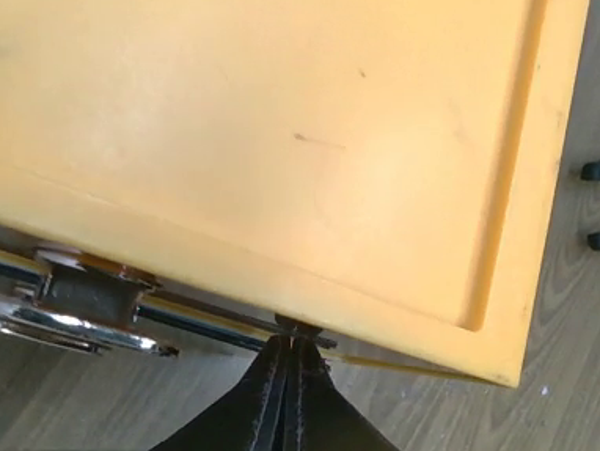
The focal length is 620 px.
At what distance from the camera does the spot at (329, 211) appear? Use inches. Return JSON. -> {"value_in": 4.4}
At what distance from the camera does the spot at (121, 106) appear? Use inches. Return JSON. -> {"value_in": 4.0}
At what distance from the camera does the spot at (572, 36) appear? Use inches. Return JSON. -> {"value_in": 5.5}
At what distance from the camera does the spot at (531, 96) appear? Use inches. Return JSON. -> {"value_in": 5.2}
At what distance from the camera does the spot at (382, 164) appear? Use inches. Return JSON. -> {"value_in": 4.6}
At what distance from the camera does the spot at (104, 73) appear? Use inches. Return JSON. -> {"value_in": 3.9}
